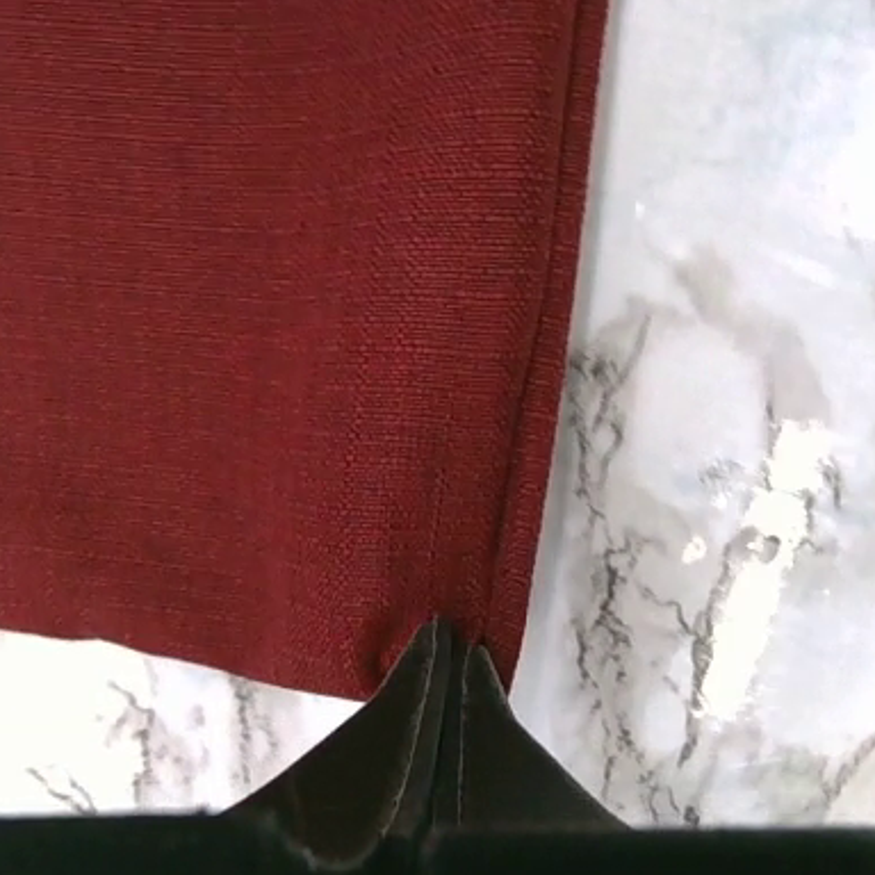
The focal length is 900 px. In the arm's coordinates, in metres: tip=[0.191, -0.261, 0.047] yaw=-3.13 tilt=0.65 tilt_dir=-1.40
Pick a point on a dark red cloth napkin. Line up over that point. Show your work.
Dark red cloth napkin: pixel (149, 292)
Going straight down, the gripper lands at: (477, 625)
Error right in the picture ≈ -0.062 m
Error up in the picture ≈ 0.063 m
Picture right, in the arm's axes = (cos(yaw), sin(yaw)) = (cos(-3.13), sin(-3.13)) = (-1.000, -0.012)
Picture up, in the arm's axes = (-sin(yaw), cos(yaw)) = (0.012, -1.000)
Move = error right * picture right + error up * picture up = -0.062 * (-1.000, -0.012) + 0.063 * (0.012, -1.000) = (0.063, -0.062) m
New position = tip + move = (0.191, -0.261) + (0.063, -0.062) = (0.254, -0.323) m
Length of the move = sqrt(0.063^2 + (-0.062)^2) = 0.088 m
Lined up before moving (within 0.02 m)? 0.088 >= 0.02, so no
